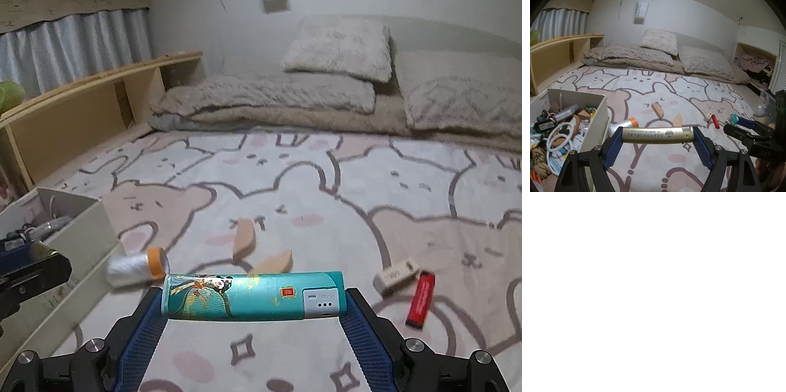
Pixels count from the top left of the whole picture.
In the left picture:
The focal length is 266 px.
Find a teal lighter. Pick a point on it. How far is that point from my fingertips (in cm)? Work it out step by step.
Where the fingertips would meet: at (257, 294), depth ≈ 12.9 cm
Teal lighter: at (255, 296), depth ≈ 10.6 cm
Ahead = object depth − fingertip depth = 10.6 − 12.9 = -2.3 cm
Right of the fingertips ≈ -0.1 cm
Down from the fingertips ≈ -0.6 cm
Total distance = √(ahead² + right² + down²) = √((-2.3)² + (-0.1)² + (-0.6)²) = 2.4 cm
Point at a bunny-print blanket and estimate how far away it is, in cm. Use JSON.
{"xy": [446, 252], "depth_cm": 28.0}
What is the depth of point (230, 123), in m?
0.853
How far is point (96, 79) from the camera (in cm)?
70.5
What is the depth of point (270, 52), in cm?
105.8
